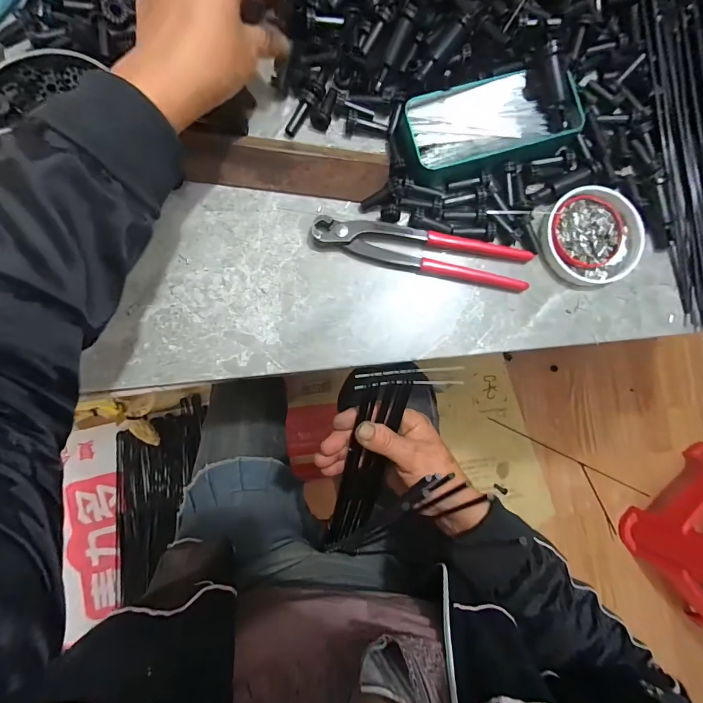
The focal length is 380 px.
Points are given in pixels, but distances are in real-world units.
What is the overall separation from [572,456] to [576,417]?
13.5 centimetres

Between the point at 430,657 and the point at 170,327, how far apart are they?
311 mm

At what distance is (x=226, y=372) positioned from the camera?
32.9 cm

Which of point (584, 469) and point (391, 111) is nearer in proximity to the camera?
point (391, 111)

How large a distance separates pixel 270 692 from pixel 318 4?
1.655ft

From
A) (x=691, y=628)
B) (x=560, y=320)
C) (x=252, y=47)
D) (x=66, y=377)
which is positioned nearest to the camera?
(x=66, y=377)

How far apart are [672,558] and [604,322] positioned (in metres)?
1.173

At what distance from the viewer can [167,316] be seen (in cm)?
33.1

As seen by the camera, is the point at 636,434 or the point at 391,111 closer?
the point at 391,111

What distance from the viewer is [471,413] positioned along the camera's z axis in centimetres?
117.4

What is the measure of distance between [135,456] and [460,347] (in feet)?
3.533

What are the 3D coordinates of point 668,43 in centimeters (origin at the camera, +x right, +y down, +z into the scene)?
(30.2, -29.3, 35.7)

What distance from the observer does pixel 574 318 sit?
0.354 m

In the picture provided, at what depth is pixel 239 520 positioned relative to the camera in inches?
19.48

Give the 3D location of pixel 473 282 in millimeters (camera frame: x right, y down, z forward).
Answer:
(114, -64, 351)

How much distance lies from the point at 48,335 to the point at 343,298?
0.212 meters

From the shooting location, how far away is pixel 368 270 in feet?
1.127

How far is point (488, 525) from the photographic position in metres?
0.335

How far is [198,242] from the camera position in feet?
1.106

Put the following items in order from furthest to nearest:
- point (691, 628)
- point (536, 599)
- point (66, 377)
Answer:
point (691, 628), point (536, 599), point (66, 377)

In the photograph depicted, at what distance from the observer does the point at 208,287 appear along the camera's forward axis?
1.099 feet

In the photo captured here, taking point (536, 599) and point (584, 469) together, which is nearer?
point (536, 599)

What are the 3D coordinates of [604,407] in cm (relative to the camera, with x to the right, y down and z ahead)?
(82.8, 18.3, 122.7)
